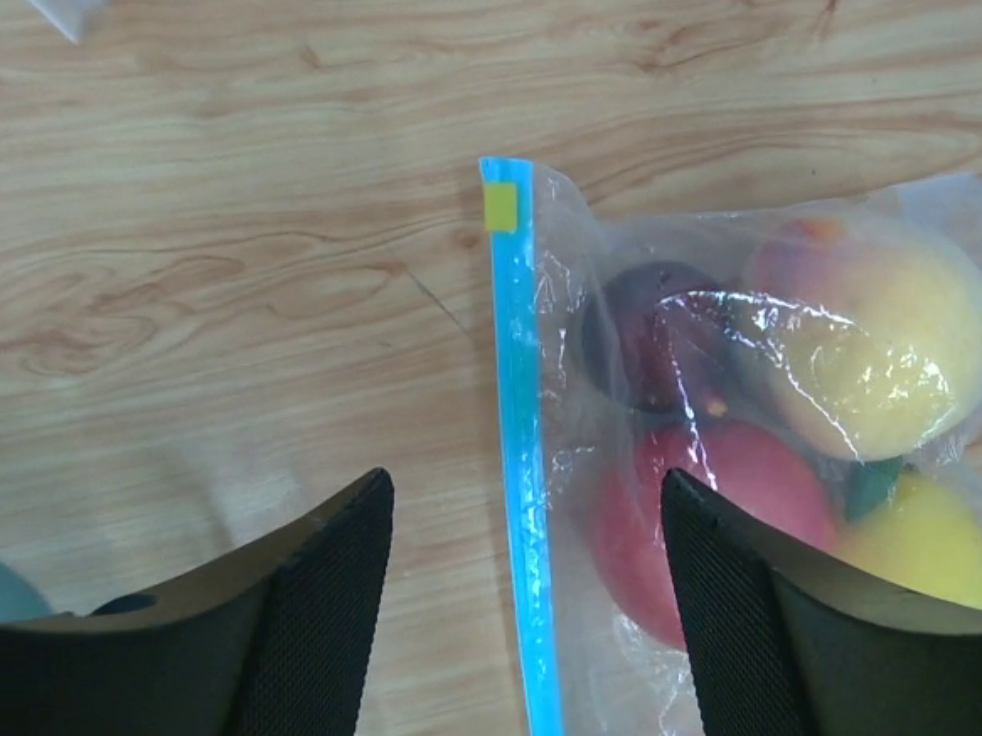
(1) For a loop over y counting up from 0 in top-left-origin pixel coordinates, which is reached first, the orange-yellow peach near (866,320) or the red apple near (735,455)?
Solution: The orange-yellow peach.
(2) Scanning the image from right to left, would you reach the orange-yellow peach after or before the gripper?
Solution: Before.
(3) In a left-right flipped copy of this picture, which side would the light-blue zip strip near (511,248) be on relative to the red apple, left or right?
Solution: Right.
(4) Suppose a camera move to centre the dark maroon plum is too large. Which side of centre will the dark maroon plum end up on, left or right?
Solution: Left.
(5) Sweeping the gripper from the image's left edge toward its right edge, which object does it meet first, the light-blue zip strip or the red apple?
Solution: The light-blue zip strip.
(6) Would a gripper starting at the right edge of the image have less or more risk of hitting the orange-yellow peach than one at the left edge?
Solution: More.
